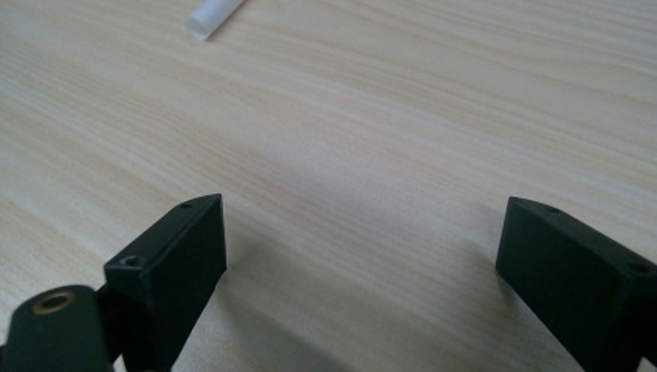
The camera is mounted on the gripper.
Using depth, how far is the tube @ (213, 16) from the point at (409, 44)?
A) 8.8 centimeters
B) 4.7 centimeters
A)
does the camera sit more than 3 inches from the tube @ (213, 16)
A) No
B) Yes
B)
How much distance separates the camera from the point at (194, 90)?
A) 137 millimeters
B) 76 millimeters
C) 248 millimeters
A)
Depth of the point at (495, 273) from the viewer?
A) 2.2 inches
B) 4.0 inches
B)
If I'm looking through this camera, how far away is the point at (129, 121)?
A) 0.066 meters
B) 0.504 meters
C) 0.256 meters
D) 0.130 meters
D)
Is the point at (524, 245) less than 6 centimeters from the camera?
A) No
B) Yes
A)
